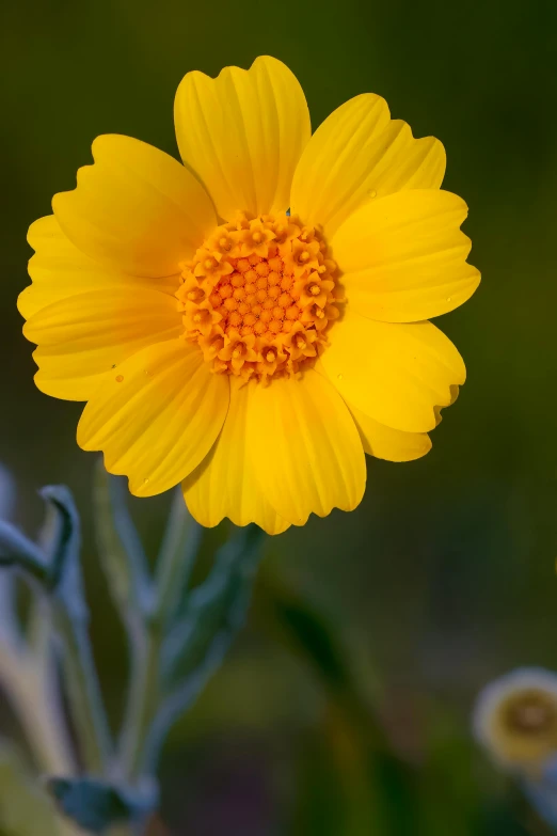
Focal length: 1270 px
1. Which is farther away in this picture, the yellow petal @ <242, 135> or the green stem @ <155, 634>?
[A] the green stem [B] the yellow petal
[A]
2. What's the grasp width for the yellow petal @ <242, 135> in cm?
1.4cm
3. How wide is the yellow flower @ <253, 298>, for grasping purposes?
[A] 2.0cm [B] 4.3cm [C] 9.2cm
[B]
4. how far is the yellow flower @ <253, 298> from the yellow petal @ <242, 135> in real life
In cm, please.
1.5cm
